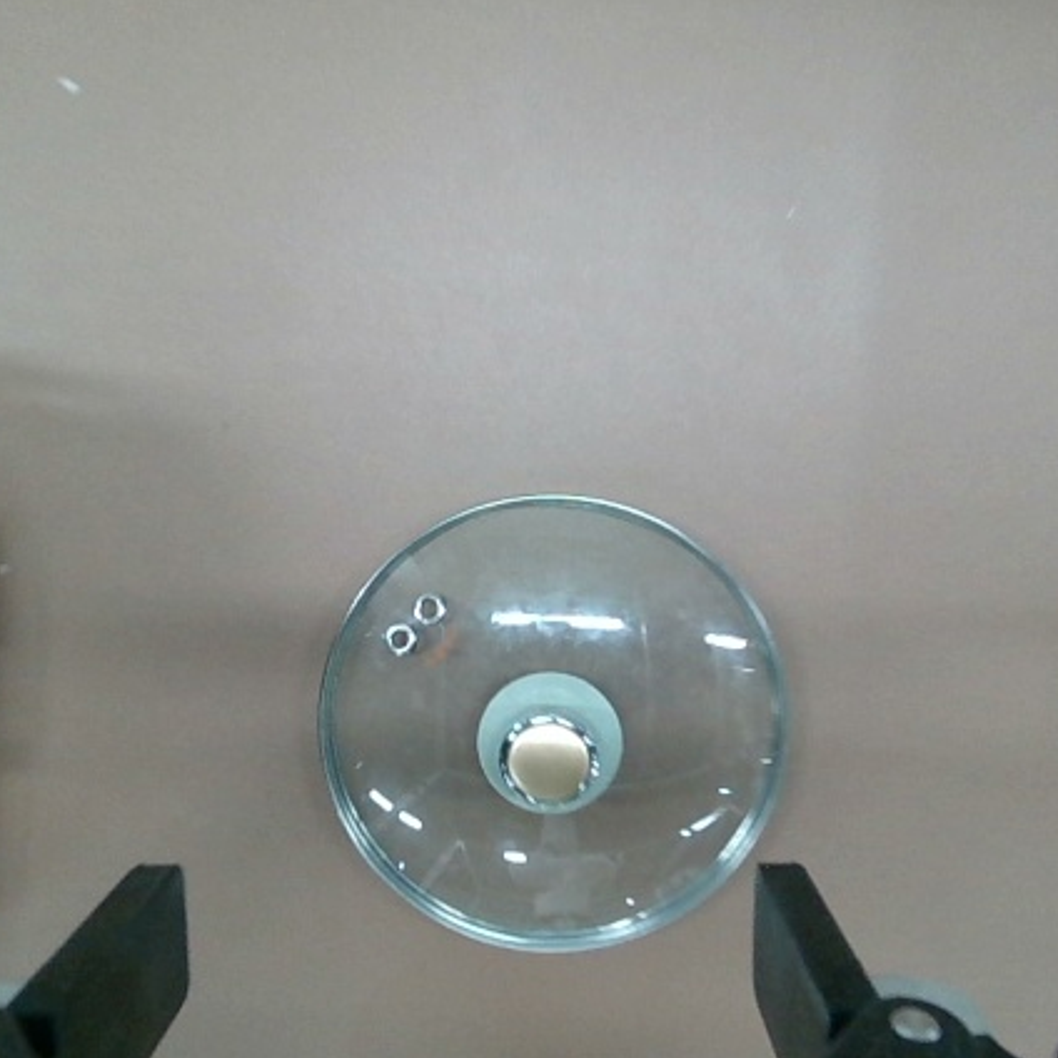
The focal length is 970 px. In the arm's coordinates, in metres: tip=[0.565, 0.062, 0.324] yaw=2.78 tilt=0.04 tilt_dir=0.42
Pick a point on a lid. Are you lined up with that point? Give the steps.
Lid: pixel (557, 697)
Going straight down, the gripper lands at: (531, 567)
Error right in the image ≈ 0.013 m
Error up in the image ≈ -0.059 m
Image right, in the arm's axes = (cos(yaw), sin(yaw)) = (cos(2.78), sin(2.78)) = (-0.935, 0.354)
Image up, in the arm's axes = (-sin(yaw), cos(yaw)) = (-0.354, -0.935)
Move = error right · image right + error up · image up = 0.013 · (-0.935, 0.354) + (-0.059) · (-0.354, -0.935) = (0.009, 0.060) m
Target = tip + move = (0.565, 0.062) + (0.009, 0.060) = (0.574, 0.122) m
Length of the move = √(0.009² + 0.060²) = 0.061 m
Lined up (within 0.02 m)? 0.061 ≥ 0.02, so no
